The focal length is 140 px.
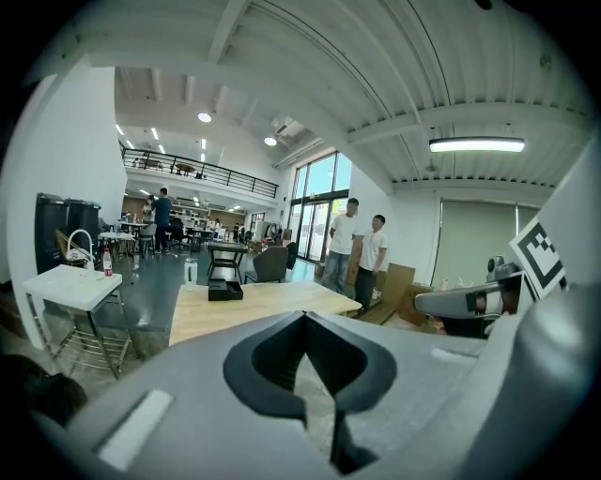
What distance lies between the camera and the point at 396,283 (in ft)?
8.881

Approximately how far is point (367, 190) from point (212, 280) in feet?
12.524

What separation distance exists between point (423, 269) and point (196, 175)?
333.17 inches

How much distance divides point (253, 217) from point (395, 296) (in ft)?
22.668

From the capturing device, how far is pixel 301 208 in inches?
232.62

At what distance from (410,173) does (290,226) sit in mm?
5052

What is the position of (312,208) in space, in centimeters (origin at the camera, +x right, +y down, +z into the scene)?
(36.9, -133.6, 548.3)

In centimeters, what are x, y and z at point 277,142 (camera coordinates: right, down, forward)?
(-117.4, -463.8, 577.6)

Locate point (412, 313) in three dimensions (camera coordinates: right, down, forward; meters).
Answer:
(2.044, 1.327, 2.106)

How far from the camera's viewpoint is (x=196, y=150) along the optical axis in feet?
17.812

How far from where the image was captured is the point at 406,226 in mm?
2736

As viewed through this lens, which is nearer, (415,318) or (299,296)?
(299,296)

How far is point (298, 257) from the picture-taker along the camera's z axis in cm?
599.8

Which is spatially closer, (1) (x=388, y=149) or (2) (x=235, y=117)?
(1) (x=388, y=149)

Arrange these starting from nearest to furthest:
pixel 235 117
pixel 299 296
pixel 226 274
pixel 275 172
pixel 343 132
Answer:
pixel 299 296, pixel 343 132, pixel 226 274, pixel 235 117, pixel 275 172

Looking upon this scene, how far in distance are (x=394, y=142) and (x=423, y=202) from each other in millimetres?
1588

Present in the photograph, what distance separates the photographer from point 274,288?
4.318 ft

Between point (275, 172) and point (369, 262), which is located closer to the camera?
point (369, 262)

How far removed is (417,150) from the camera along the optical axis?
1609 millimetres

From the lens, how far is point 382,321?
197.9cm

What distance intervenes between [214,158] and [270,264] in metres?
7.426

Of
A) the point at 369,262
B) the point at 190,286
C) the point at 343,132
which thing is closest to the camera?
the point at 190,286

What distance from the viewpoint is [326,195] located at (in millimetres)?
4837
